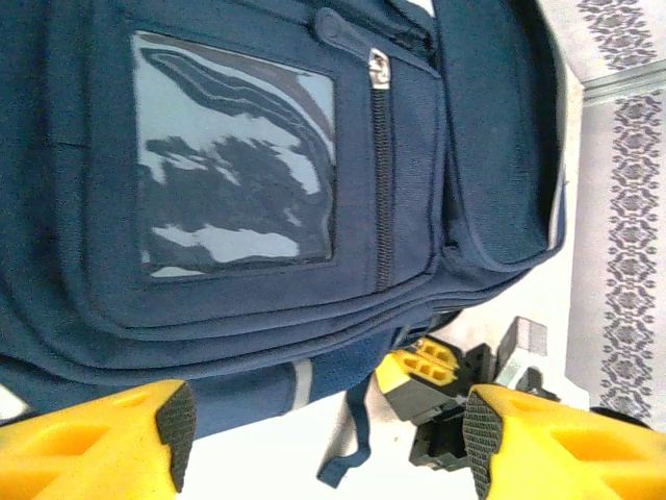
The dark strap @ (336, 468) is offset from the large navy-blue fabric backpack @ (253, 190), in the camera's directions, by 3.5 cm right, 19.3 cm down and 17.0 cm forward.
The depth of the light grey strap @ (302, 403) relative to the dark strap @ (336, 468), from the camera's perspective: closer.
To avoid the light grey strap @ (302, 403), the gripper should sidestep right.
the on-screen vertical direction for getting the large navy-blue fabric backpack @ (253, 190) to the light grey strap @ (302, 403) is down
